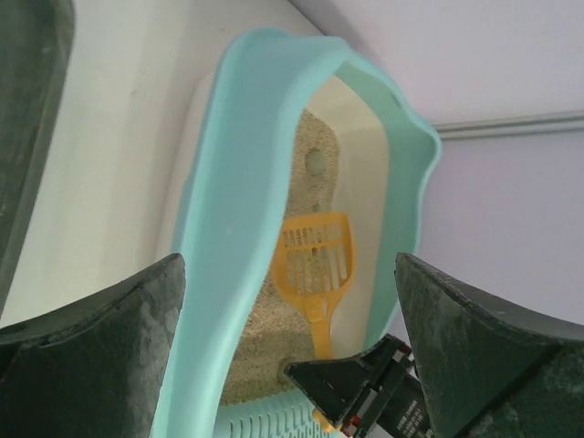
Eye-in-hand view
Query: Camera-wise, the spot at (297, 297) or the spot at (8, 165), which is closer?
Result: spot at (8, 165)
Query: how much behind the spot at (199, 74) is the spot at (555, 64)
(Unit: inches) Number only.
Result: 5.0
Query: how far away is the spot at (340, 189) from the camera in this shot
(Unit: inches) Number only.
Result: 22.6
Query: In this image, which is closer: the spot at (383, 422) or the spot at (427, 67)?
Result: spot at (383, 422)
